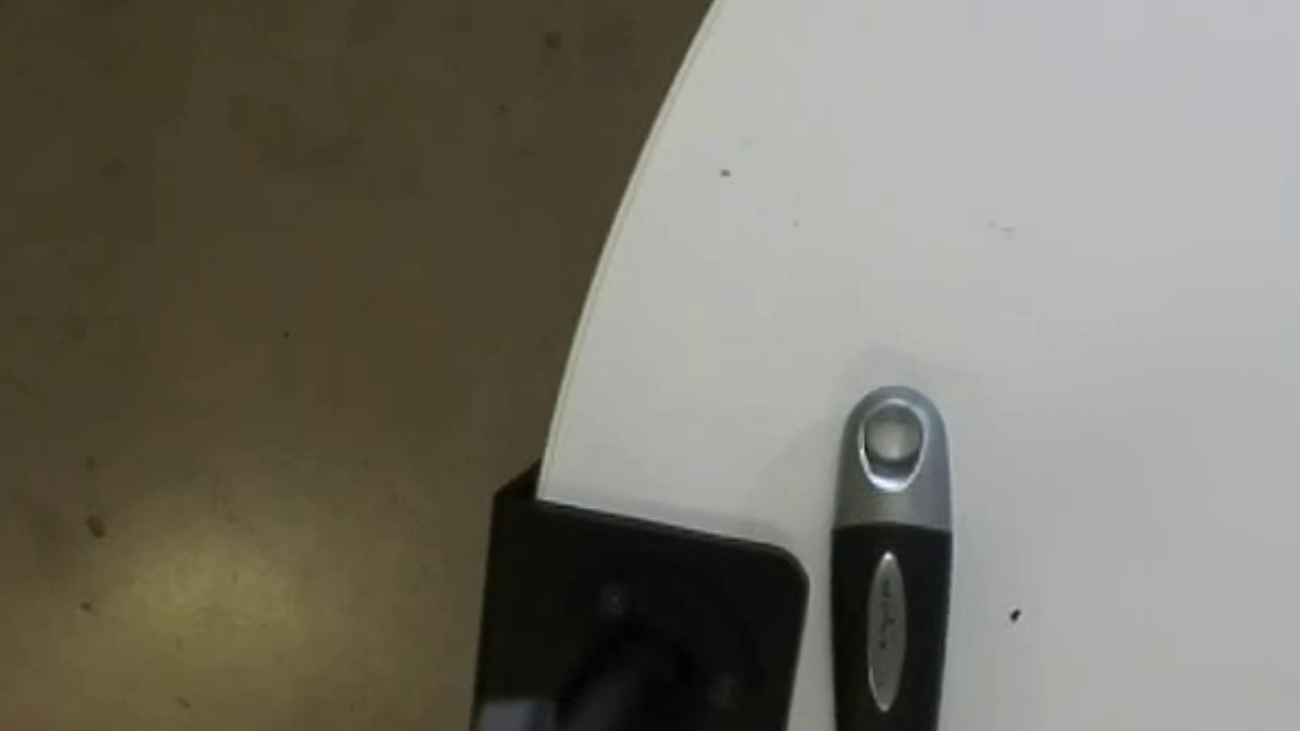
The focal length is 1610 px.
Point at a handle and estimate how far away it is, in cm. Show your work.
Pixel: (894, 443)
Endpoints: (833, 648), (943, 653)
Apparent size = √((943 - 833)² + (653 - 648)²) = 110 px
Physical size ≈ 2.6 cm
Depth = focal length × physical size / apparent size = 1610 × 2.6 / 110 = 38.1 cm
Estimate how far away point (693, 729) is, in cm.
41.7
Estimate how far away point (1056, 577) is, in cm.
40.1
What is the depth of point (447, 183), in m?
1.171
